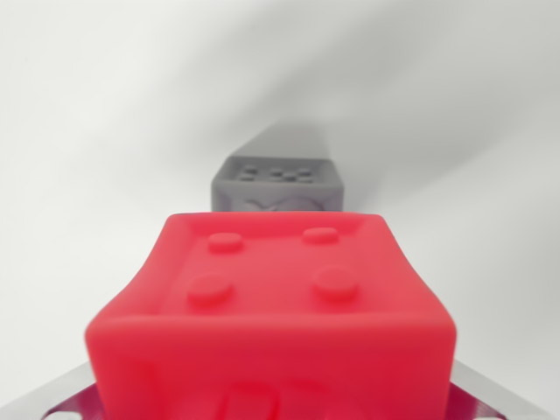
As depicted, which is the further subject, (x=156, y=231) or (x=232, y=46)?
(x=156, y=231)

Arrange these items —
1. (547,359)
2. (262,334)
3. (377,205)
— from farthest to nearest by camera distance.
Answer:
(547,359) → (377,205) → (262,334)

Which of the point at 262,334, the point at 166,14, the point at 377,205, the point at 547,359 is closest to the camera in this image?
the point at 262,334

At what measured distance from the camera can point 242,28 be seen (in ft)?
0.684

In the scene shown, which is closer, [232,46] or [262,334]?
[262,334]

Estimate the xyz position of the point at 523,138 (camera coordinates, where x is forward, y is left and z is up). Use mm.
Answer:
(223, -118, 36)

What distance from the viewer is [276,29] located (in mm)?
208

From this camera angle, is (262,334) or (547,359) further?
(547,359)

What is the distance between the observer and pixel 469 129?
222 millimetres

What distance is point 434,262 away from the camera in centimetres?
24.3

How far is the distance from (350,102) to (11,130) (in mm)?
170

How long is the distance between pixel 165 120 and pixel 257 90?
0.048m

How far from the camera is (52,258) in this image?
24.5cm

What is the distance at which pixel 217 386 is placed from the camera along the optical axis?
2.72 inches

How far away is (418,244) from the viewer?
0.240 metres

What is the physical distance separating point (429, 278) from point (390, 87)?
0.349ft

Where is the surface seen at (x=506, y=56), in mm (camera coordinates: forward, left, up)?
(211, -104, 73)

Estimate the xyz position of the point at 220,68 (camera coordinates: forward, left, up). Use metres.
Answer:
(0.214, 0.032, 0.069)

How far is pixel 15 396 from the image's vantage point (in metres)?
0.272

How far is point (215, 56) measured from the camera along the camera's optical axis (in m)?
0.212

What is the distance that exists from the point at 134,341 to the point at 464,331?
23.2 centimetres

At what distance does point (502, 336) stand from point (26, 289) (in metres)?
0.272

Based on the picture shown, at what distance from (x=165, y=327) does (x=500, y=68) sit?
8.19 inches
